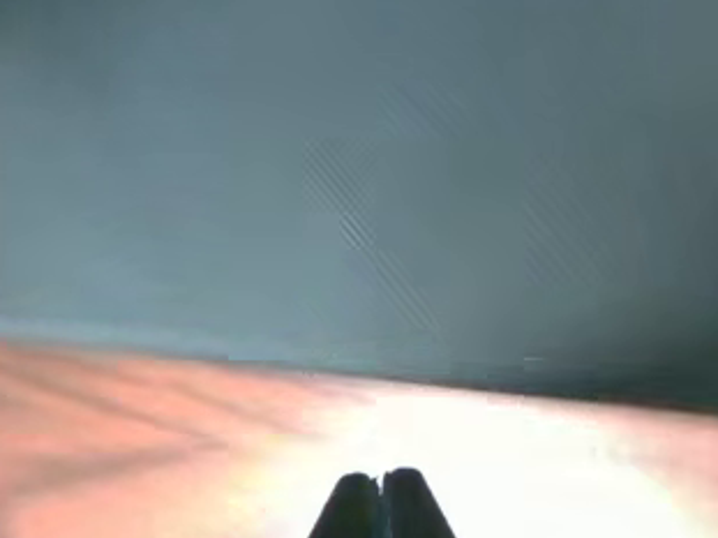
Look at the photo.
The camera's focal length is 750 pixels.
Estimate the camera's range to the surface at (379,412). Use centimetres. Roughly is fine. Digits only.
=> 20
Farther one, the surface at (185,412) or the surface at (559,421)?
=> surface at (185,412)
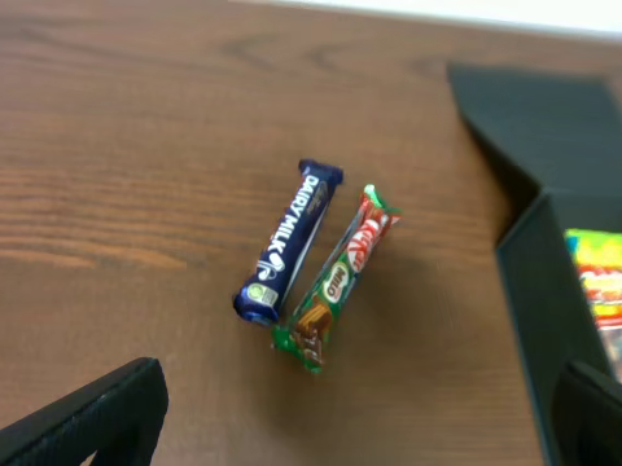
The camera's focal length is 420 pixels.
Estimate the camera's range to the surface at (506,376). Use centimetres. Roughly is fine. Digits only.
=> 28
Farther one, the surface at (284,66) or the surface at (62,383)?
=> surface at (284,66)
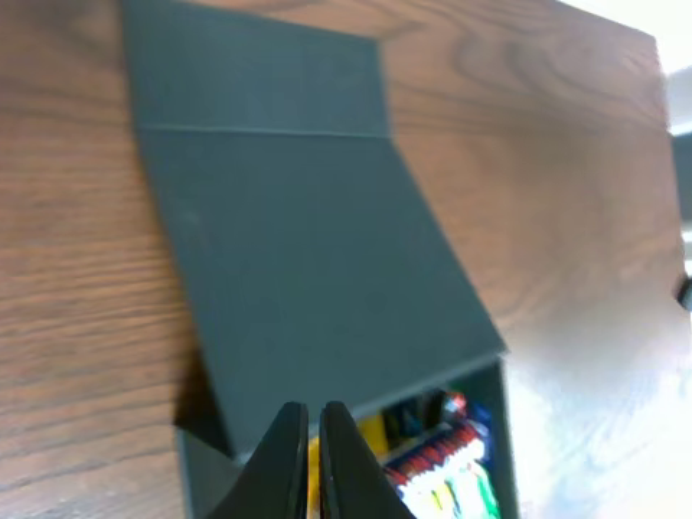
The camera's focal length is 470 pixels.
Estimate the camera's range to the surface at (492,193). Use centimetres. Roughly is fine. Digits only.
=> 47
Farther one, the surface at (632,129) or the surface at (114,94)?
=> surface at (632,129)
